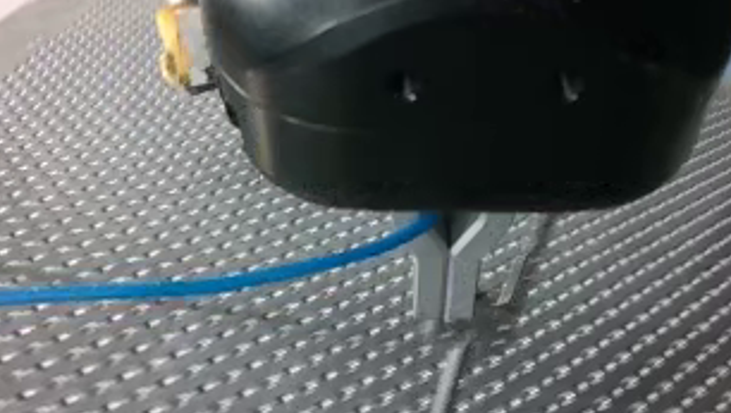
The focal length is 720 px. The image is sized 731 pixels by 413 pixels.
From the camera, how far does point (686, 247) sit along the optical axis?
53.9cm

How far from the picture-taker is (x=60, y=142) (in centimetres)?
54.4

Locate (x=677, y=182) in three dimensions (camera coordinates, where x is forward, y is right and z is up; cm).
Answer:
(62.7, 27.1, 2.1)

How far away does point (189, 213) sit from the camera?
1.611ft

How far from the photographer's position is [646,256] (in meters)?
0.521

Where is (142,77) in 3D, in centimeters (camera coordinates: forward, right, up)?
(65.7, -19.6, 11.3)

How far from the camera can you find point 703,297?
488mm

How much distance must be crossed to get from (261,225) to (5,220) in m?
0.155

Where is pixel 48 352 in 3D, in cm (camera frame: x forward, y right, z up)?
(37.0, -16.0, -7.4)

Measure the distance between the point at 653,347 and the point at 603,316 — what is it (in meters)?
0.036

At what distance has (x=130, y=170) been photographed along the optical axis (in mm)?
525

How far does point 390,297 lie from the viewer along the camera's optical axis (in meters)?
0.442

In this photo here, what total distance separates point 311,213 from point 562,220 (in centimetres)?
19.1

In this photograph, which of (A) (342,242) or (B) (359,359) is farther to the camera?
(A) (342,242)

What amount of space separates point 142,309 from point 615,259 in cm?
32.1

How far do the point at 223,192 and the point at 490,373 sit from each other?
0.232 meters

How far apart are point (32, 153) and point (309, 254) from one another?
217 mm

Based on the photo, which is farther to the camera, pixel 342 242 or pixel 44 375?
pixel 342 242

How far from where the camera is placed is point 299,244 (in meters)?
0.476

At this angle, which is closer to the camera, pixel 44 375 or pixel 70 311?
pixel 44 375

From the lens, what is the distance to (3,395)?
34.4 centimetres

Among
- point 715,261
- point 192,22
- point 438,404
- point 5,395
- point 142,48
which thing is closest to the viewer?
point 192,22

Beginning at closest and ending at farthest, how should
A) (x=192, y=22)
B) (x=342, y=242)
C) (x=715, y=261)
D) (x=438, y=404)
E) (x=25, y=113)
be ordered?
1. (x=192, y=22)
2. (x=438, y=404)
3. (x=342, y=242)
4. (x=715, y=261)
5. (x=25, y=113)
